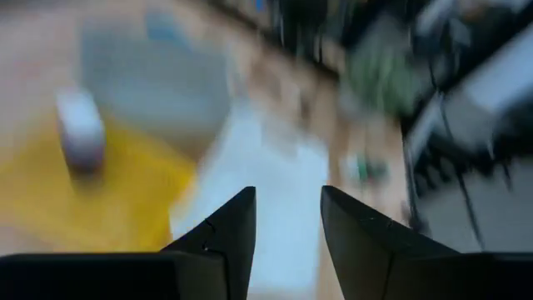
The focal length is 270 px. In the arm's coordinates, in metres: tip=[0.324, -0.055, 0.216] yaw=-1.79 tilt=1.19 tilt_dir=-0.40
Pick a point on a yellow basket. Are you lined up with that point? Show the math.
Yellow basket: at (106, 217)
Where the gripper would land if lowered vertically: below the image
Offset right in the image ~ -0.104 m
Offset up in the image ~ 0.089 m
Image right, in the arm's axes = (cos(yaw), sin(yaw)) = (cos(-1.79), sin(-1.79)) = (-0.217, -0.976)
Image up, in the arm's axes = (-sin(yaw), cos(yaw)) = (0.976, -0.217)
Move = offset right * image right + offset up * image up = -0.104 * (-0.217, -0.976) + 0.089 * (0.976, -0.217) = (0.109, 0.082) m
New position = tip + move = (0.324, -0.055) + (0.109, 0.082) = (0.433, 0.027) m
Distance to move = sqrt(0.109**2 + 0.082**2) = 0.136 m
Lined up (within 0.02 m)? 0.136 >= 0.02, so no
